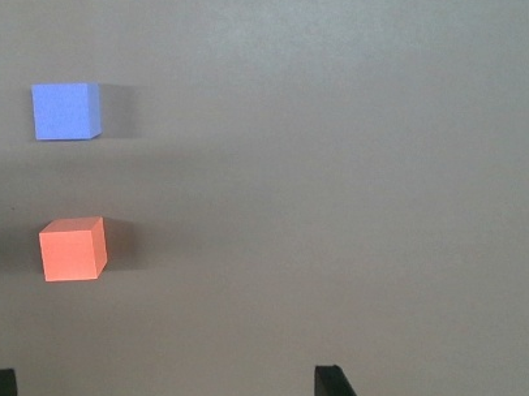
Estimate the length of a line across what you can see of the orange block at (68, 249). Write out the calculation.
True size ≈ 7.6 cm
Opposite edges: (41, 252), (106, 247)
Apparent size = √((106 − 41)² + (252 − 247)²) = 65 px
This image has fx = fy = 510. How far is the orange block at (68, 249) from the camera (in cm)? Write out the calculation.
Depth = focal length × true size / apparent size = 510 × 7.6 / 65 = 59.6 cm
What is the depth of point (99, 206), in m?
0.64
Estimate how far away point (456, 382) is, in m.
0.68
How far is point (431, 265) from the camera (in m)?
0.64
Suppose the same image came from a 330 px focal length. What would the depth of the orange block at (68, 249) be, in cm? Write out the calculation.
Depth = focal length × true size / apparent size = 330 × 7.6 / 65 = 38.6 cm
